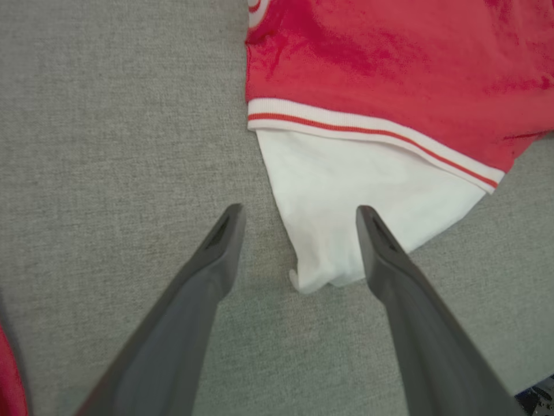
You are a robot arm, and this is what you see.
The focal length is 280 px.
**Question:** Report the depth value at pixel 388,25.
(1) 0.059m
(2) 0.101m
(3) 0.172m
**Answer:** 3

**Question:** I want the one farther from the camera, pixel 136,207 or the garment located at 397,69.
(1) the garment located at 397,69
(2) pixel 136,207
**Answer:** 1

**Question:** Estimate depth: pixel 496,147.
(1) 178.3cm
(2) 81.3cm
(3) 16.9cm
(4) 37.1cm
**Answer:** 3

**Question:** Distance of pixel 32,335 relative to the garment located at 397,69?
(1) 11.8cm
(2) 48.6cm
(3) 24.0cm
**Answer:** 3

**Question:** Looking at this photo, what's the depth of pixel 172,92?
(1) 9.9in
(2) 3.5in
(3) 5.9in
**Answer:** 3

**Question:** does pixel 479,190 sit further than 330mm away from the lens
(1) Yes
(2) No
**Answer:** 2

